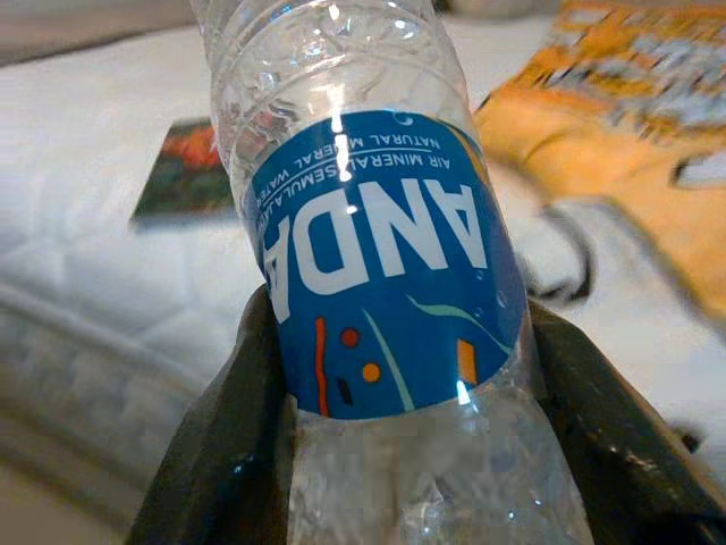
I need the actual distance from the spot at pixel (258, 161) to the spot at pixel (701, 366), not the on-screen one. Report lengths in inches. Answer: 9.6 inches
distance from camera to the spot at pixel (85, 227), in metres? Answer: 0.414 metres
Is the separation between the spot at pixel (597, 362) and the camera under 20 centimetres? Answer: Yes
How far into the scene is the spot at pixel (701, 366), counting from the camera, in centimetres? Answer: 22.7 centimetres
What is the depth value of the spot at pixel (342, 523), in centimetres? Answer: 6.9 centimetres
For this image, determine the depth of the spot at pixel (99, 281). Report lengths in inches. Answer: 15.2 inches
